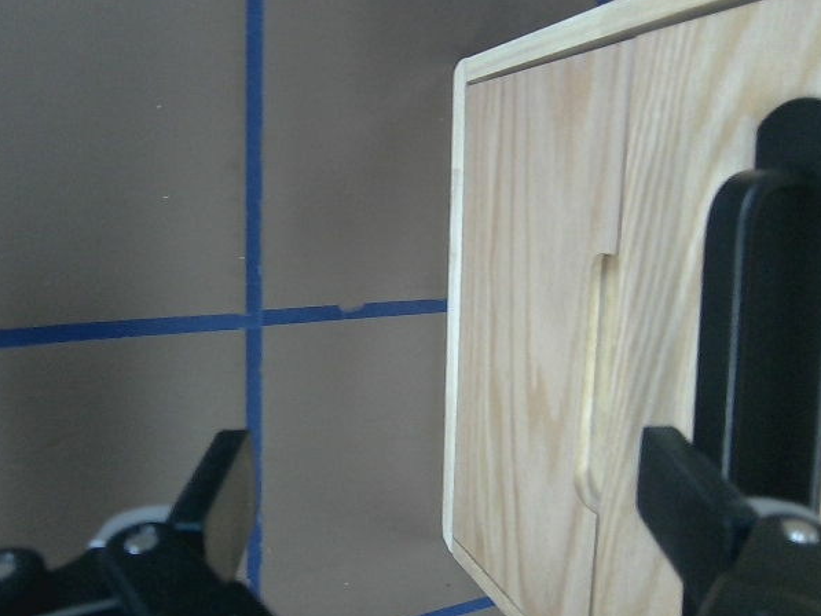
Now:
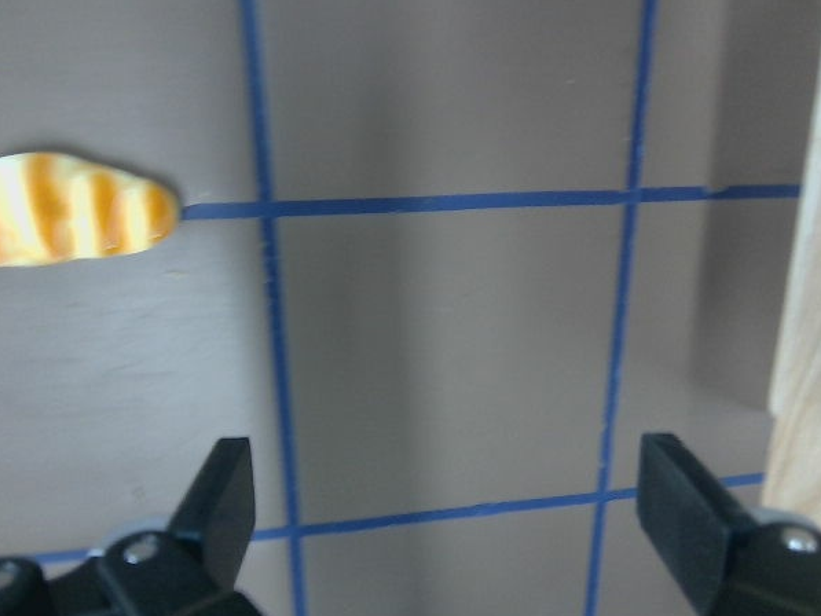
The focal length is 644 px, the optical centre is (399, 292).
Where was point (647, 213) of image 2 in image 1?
[272, 338]
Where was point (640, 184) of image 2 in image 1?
[261, 307]
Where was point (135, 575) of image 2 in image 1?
on the gripper
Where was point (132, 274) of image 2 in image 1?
out of view
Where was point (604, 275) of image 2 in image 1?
[231, 405]
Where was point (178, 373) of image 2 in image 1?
out of view
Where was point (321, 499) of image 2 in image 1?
out of view
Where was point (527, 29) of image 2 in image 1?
[102, 136]
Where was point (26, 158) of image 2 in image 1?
out of view
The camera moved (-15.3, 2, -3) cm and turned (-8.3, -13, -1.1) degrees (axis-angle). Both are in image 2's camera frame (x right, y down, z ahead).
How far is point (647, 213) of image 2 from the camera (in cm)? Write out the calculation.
Match in image 1: (272, 338)
Lens distortion: small
With the camera's turn undone = (272, 338) rotated by (8.3, 13, 1.1) degrees = (420, 243)
Shift in x = 420 - 647 = -227 px
Pixels from centre = 420 - 399 = 21 px
Depth = (focal length × move right - pixels from centre × move ahead) / shift = (644 × (-15.3) - 21 × (-3)) / (-227) = (-9853.2 - (-63)) / (-227) = -9790.2 / (-227) = 43.1 cm
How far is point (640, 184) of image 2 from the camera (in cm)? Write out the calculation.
Match in image 1: (261, 307)
Lens distortion: small
With the camera's turn undone = (261, 307) rotated by (8.3, 13, 1.1) degrees = (410, 212)
Shift in x = 410 - 640 = -230 px
Pixels from centre = 410 - 399 = 11 px
Depth = (focal length × move right - pixels from centre × move ahead) / shift = (644 × (-15.3) - 11 × (-3)) / (-230) = (-9853.2 - (-33)) / (-230) = -9820.2 / (-230) = 42.7 cm
